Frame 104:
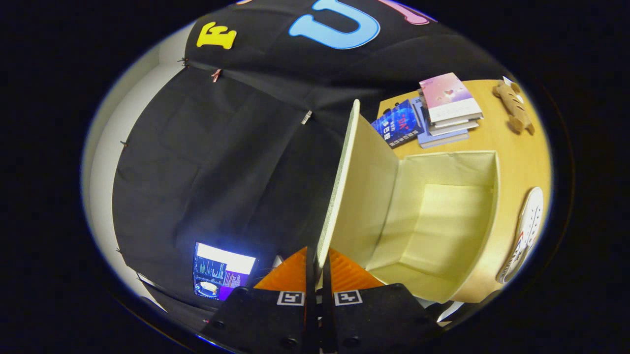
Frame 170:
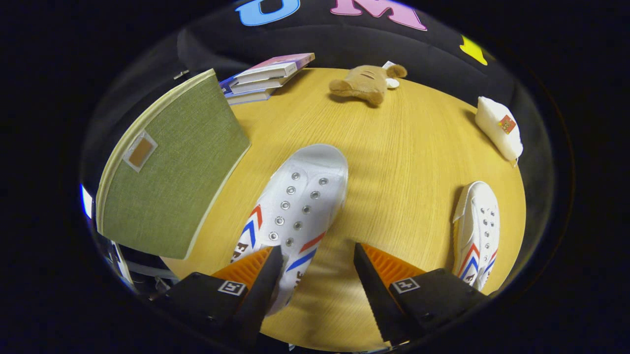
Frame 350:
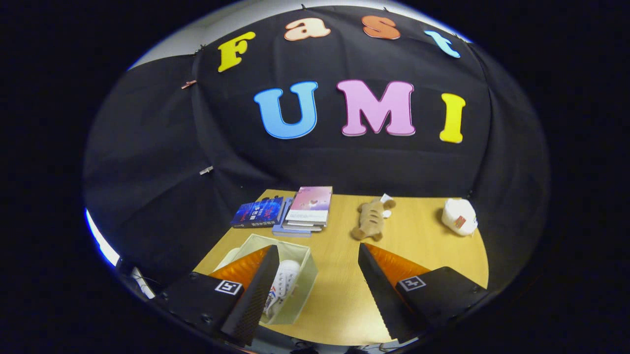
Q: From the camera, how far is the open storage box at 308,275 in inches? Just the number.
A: 14.8
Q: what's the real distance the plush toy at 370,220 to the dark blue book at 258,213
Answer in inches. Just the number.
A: 19.7
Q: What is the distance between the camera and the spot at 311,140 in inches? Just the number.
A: 31.2
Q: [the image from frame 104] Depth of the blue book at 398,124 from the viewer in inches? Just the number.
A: 19.2
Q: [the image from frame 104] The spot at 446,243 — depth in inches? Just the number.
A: 10.4
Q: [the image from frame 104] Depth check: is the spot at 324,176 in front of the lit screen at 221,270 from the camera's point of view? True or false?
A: False.
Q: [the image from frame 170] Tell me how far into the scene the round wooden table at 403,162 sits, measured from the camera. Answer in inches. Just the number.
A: 8.7
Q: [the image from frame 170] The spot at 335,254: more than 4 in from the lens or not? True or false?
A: True.
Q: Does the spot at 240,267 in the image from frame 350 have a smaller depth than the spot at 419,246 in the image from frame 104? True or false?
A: True.
